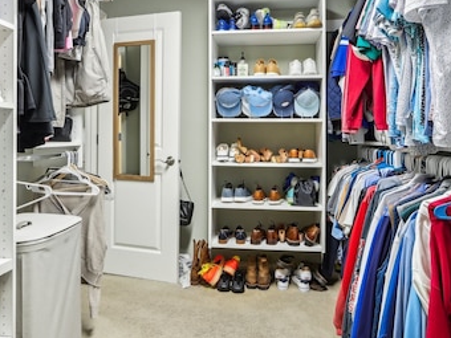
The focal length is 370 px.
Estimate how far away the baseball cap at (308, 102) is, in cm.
272.1
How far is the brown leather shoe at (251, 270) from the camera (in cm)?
271.5
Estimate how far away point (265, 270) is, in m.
2.688
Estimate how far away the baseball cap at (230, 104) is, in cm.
280.1
